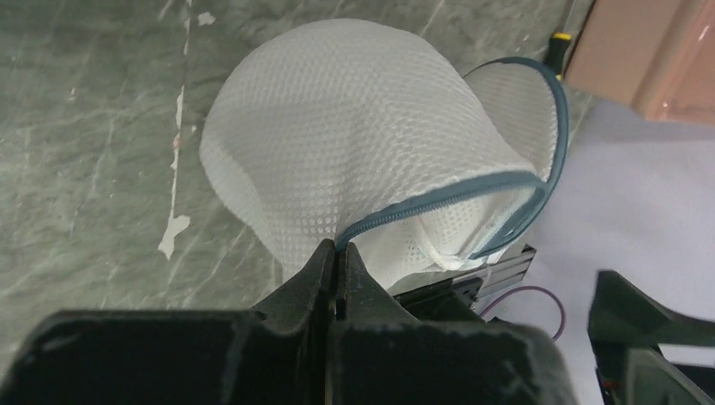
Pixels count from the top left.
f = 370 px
Estimate how far from the lens pixel (x=363, y=317) is. Report lengths in centimeters.
=> 7.5
Who is nearer to the camera, pixel (x=16, y=260) or pixel (x=681, y=94)?
=> pixel (x=16, y=260)
Please give distance of pixel (x=16, y=260) from pixel (x=397, y=15). Report lengths in centimeters.
=> 27.8
